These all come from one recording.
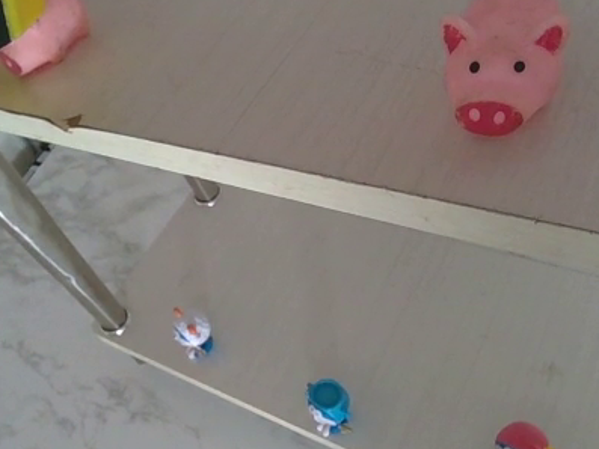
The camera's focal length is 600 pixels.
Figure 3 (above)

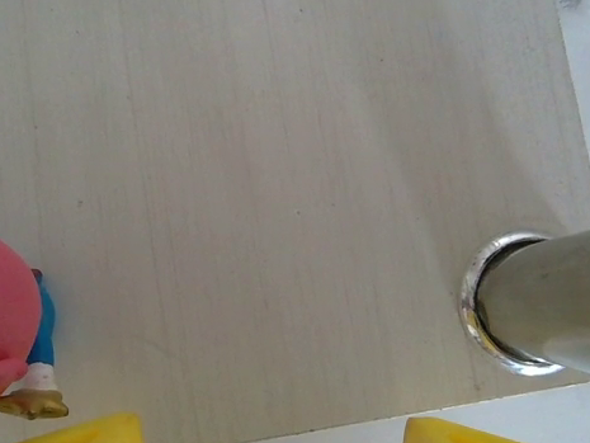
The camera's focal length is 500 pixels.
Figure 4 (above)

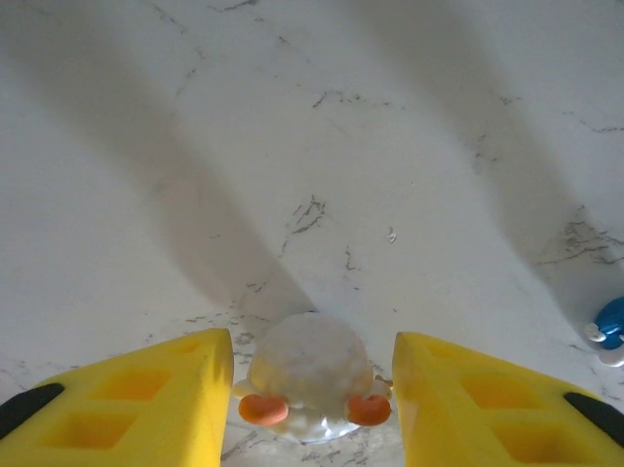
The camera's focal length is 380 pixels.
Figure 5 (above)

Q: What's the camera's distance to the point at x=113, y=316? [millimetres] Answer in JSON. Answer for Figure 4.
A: {"result_mm": 100}
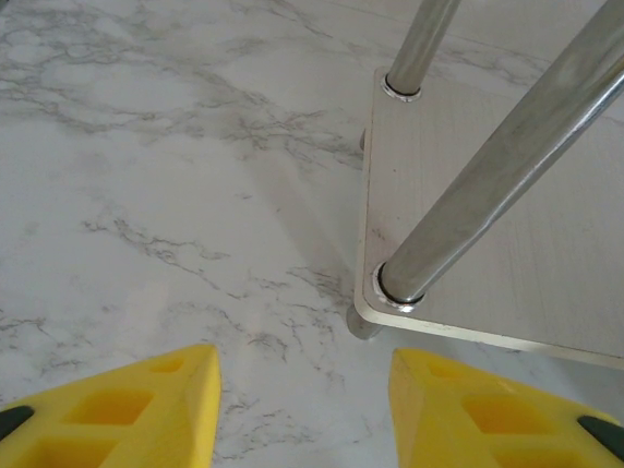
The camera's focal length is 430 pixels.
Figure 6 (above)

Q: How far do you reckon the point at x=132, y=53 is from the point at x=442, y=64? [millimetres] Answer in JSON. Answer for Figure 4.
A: {"result_mm": 69}
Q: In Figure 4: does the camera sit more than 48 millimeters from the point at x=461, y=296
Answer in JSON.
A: {"result": true}
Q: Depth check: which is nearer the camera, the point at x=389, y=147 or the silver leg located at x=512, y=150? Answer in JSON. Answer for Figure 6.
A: {"result": "silver leg located at x=512, y=150"}
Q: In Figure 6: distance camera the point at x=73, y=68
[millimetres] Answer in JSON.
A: {"result_mm": 346}
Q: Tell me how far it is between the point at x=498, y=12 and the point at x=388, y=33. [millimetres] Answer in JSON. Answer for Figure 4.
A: {"result_mm": 27}
